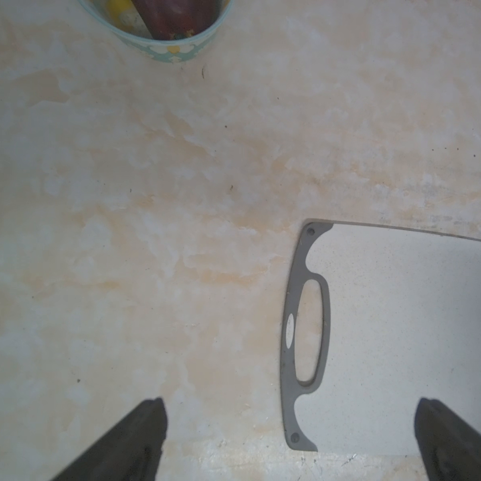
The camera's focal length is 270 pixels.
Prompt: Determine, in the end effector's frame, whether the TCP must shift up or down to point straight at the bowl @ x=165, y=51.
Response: up

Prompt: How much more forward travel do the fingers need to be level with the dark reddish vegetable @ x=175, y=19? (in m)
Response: 0.186 meters

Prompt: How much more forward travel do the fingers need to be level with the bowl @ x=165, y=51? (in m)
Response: 0.184 meters

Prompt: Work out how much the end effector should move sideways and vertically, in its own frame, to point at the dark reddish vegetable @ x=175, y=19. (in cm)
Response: 7.7 centimeters left; 14.0 centimeters up

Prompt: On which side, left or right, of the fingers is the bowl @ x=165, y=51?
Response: left

